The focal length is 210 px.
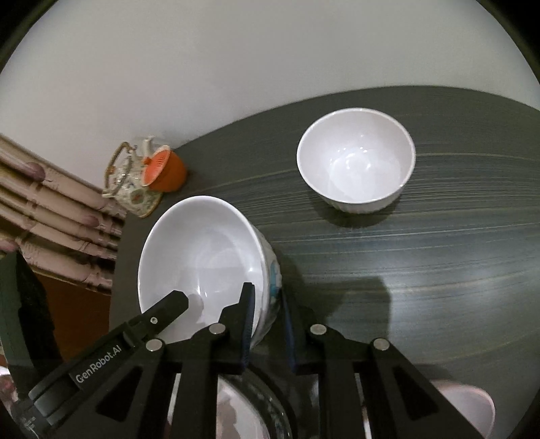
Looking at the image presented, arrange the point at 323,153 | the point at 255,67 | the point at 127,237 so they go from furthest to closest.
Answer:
1. the point at 127,237
2. the point at 255,67
3. the point at 323,153

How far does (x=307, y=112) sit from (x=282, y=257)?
24.2 cm

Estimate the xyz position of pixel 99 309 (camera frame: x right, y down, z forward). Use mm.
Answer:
(-754, 344, 642)

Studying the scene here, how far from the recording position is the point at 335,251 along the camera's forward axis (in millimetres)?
216

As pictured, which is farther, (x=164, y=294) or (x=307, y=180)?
(x=307, y=180)

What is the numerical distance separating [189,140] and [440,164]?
50.2 cm

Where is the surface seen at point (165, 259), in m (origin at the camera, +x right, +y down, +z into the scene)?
(-0.092, 0.024, 0.167)

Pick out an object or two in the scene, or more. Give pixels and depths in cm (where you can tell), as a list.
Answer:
- pale dish [465,408]
- radiator [60,216]
- table [438,270]: 15.6 cm

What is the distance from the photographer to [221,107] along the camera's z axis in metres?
0.349

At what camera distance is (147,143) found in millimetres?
357

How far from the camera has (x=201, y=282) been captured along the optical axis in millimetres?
180

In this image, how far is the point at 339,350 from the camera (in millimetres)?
63

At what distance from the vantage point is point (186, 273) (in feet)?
0.584

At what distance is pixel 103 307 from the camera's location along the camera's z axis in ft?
2.180

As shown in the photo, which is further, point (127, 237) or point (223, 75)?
point (127, 237)

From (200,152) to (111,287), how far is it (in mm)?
774

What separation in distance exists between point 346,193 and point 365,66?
227 millimetres

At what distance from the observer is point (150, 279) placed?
15.4 cm
